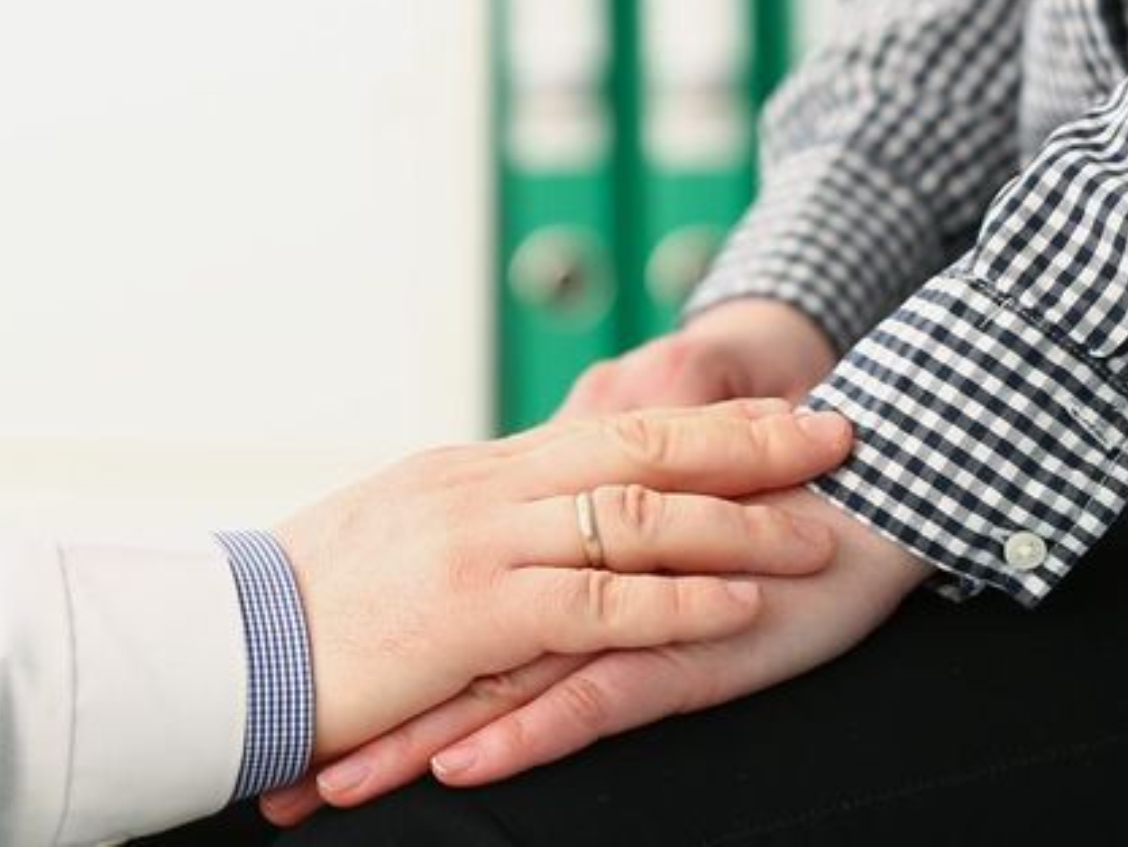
What's the distance to the blue striped shirt cuff at pixel column 271, row 667 from the camera position? (Unit: mm)
1182 mm
